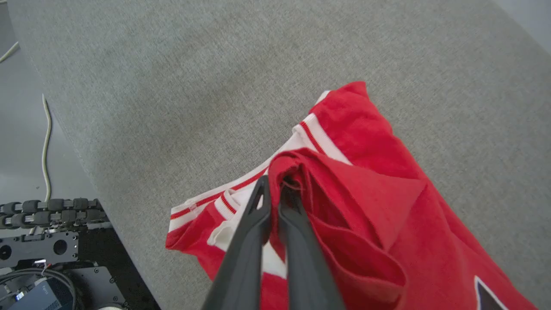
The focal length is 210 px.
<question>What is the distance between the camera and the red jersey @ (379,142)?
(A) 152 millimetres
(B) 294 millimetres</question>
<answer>A</answer>
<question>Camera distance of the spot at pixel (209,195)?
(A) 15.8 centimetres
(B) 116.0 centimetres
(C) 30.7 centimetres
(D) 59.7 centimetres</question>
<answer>A</answer>
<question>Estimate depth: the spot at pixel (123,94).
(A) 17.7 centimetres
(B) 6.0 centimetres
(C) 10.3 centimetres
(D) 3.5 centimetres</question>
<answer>A</answer>
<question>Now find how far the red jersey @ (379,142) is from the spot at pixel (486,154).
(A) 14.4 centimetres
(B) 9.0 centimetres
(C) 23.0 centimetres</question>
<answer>B</answer>
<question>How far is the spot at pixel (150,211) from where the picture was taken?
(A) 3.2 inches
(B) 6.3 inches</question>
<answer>B</answer>
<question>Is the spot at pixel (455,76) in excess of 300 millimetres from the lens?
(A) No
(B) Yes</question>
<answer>A</answer>
